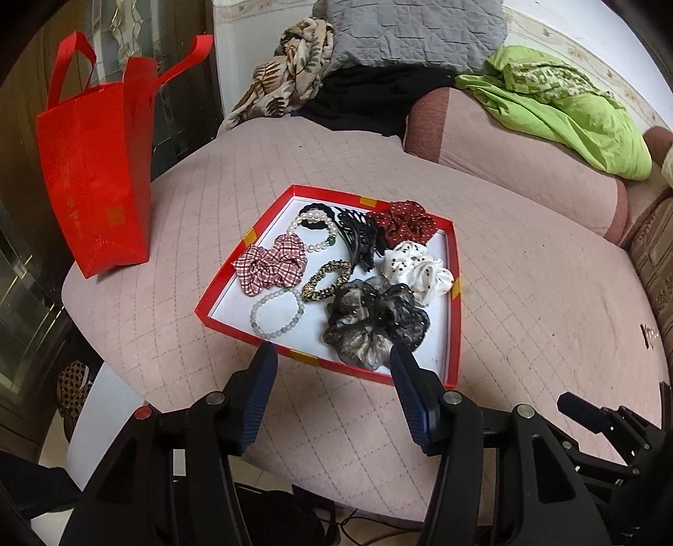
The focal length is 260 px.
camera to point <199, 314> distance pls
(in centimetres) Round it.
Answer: 24 cm
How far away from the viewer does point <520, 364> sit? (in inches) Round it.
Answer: 9 in
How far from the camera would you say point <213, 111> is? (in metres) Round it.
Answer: 0.87 m
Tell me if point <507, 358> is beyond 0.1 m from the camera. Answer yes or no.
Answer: yes
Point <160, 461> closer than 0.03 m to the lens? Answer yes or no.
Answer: no
